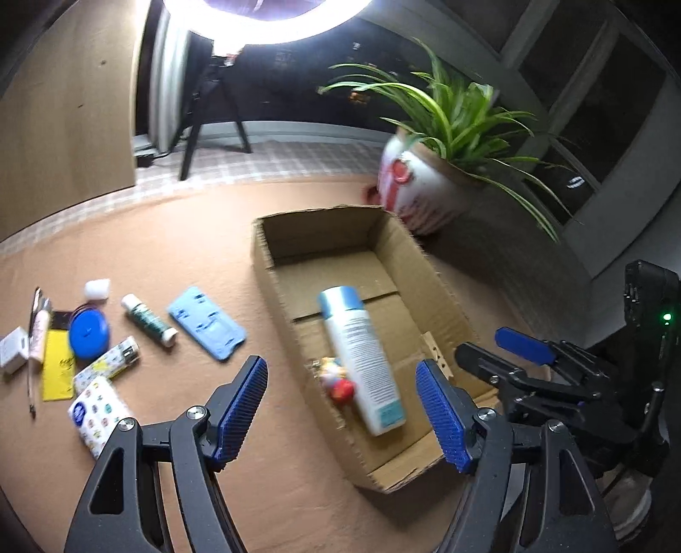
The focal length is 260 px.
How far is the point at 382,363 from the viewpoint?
0.22 metres

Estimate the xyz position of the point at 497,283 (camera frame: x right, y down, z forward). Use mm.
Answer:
(296, -10, 433)

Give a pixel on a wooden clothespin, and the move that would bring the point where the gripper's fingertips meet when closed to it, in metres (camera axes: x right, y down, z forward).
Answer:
(436, 351), offset (0.108, 0.037, 0.146)

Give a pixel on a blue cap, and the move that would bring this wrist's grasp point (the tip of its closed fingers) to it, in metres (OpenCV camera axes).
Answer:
(341, 300), offset (0.000, -0.024, 0.117)

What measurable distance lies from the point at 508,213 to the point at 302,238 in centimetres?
76.1

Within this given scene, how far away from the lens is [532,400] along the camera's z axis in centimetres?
9.6

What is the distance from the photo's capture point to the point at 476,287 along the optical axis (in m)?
0.40

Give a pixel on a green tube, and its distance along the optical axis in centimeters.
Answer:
(149, 321), 18.8 centimeters

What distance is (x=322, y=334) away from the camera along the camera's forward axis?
255mm

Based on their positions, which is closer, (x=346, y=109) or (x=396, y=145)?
(x=396, y=145)

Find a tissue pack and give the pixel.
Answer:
(100, 415)

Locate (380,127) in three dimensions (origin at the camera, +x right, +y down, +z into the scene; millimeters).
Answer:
(106, -442, 614)

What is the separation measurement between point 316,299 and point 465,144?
27.3cm

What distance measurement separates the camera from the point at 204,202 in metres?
0.31

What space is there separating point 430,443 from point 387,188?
320 millimetres

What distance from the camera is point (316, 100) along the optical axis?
1.548ft

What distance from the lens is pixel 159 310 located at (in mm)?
210

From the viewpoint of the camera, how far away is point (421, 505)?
18.2 centimetres

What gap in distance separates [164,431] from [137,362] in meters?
0.17

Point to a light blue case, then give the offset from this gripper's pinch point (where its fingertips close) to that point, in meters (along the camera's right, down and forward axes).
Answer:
[207,323], offset (-0.124, -0.002, 0.087)

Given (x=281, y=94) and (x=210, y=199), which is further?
(x=281, y=94)

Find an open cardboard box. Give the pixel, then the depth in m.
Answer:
(416, 278), 0.296 m

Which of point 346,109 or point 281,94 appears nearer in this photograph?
point 281,94
